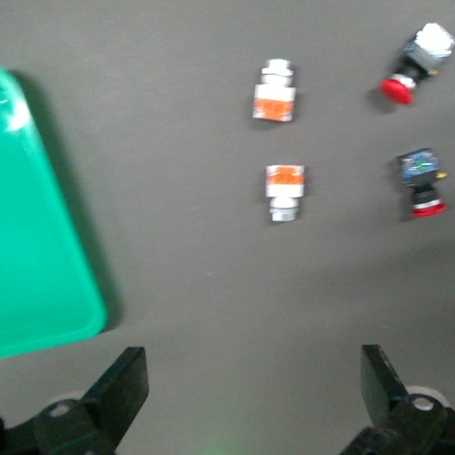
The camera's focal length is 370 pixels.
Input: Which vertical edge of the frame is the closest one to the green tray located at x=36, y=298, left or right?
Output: left
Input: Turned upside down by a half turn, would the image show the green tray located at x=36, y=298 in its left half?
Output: no
